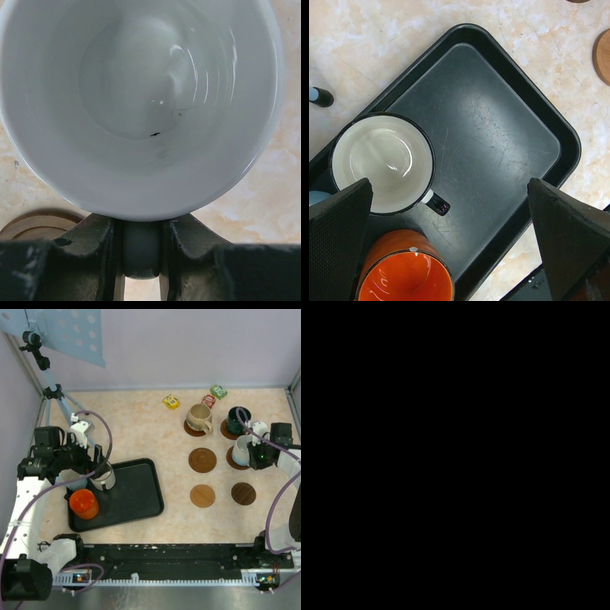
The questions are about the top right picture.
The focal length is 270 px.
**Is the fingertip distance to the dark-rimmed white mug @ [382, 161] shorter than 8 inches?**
Yes.

